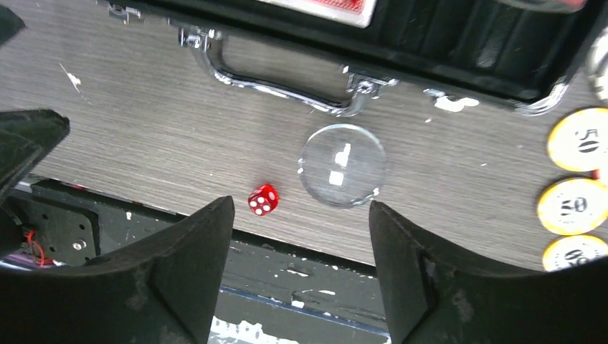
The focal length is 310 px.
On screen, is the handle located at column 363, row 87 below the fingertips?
no

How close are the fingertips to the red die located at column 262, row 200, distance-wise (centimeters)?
8.9 cm

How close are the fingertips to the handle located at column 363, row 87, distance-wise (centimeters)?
7.8 cm

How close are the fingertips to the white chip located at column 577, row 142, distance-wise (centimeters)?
18.0 cm

